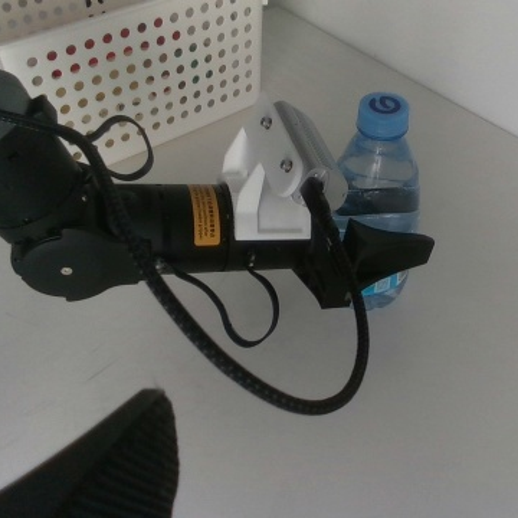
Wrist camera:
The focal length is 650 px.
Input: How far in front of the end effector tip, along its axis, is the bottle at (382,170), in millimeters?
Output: 303 millimetres.
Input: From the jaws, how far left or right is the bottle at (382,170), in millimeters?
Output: 19 millimetres right.
